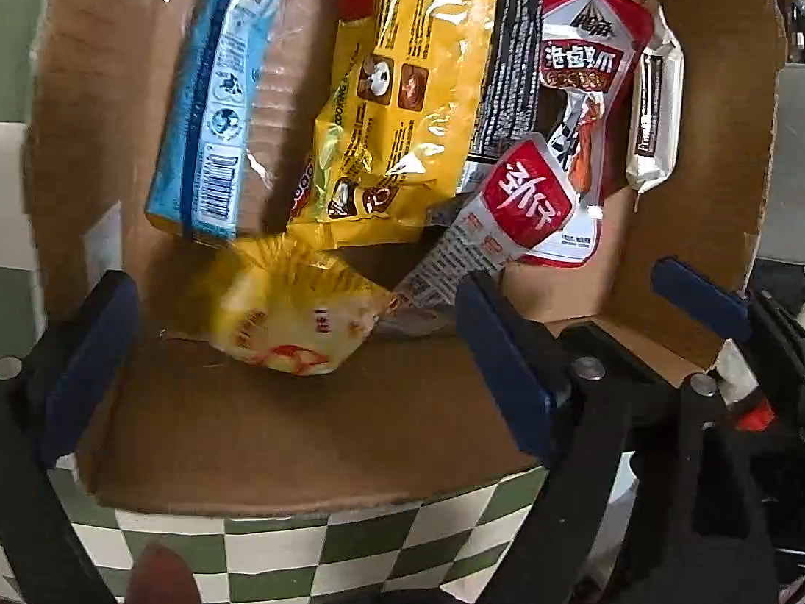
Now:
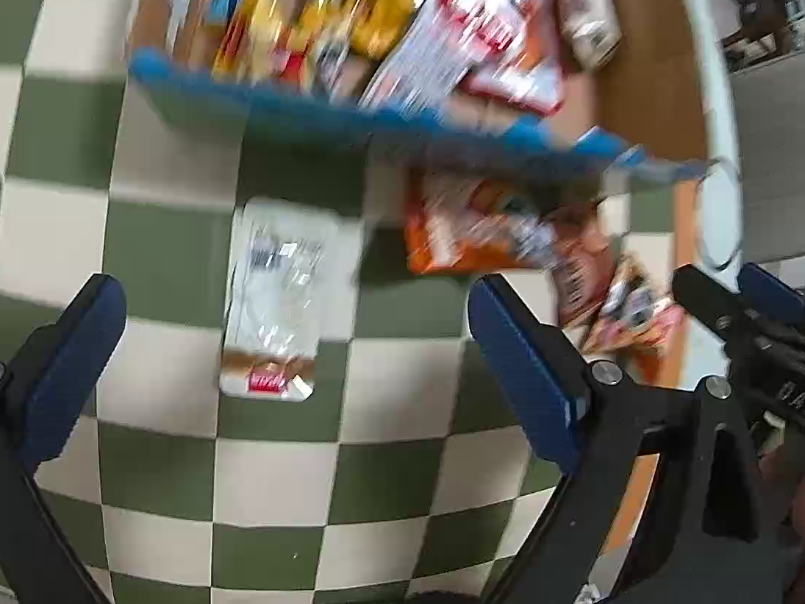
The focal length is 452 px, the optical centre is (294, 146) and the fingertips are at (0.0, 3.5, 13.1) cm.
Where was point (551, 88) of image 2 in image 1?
[587, 239]
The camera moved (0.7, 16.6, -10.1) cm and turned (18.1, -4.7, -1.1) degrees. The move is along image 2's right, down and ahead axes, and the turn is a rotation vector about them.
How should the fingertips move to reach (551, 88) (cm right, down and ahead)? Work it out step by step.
In image 1: (587, 239)
Lens distortion: too large to triangulate
Depth: about 28.6 cm
Right of the camera: about 18.5 cm
Down from the camera: about -4.2 cm
Offset = (right, down, depth) - fingertips = (18.5, -4.2, 28.6) - (0.0, 3.5, 13.1) = (18.5, -7.7, 15.5) cm
Would closing now pinch that exact spot? no
